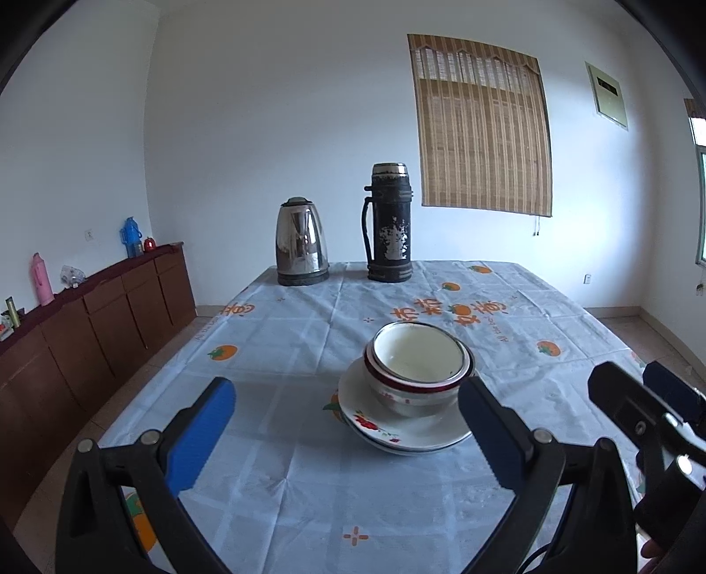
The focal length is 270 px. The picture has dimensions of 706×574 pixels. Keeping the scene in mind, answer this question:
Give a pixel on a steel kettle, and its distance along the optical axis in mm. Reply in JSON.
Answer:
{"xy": [302, 243], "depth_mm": 742}

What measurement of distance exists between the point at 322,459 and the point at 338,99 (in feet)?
7.059

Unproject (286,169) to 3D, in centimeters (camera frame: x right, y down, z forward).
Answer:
(-45.1, -101.7, 185.9)

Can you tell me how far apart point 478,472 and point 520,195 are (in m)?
2.220

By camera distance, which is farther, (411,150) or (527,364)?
(411,150)

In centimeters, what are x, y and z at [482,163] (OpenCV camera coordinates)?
(105.7, -106.7, 168.0)

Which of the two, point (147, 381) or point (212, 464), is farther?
point (147, 381)

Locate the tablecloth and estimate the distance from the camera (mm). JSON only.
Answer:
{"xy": [287, 345], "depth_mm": 477}

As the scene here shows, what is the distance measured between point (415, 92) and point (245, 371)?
211.9 cm

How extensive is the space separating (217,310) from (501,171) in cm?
281.3

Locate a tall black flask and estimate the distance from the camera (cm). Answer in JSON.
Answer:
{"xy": [391, 223], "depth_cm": 69.0}

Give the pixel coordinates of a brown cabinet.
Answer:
(110, 318)

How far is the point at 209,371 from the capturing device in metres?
0.402

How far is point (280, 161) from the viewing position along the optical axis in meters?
1.837

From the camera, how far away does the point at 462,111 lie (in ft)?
5.041

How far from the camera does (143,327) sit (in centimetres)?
172.4

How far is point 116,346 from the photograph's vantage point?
1425 mm

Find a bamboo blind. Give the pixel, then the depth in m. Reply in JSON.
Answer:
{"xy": [483, 126], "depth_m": 1.554}

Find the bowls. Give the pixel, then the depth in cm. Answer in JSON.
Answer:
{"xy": [419, 367], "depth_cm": 31.1}

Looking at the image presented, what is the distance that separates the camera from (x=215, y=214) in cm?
207.0

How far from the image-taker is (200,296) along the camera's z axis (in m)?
2.424

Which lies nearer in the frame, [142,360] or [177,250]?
[142,360]

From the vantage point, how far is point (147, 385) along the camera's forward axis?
355 millimetres
